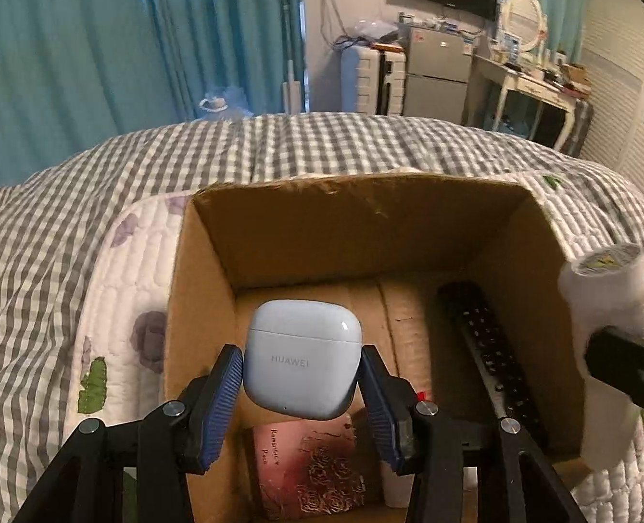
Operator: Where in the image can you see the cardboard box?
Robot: 358,256
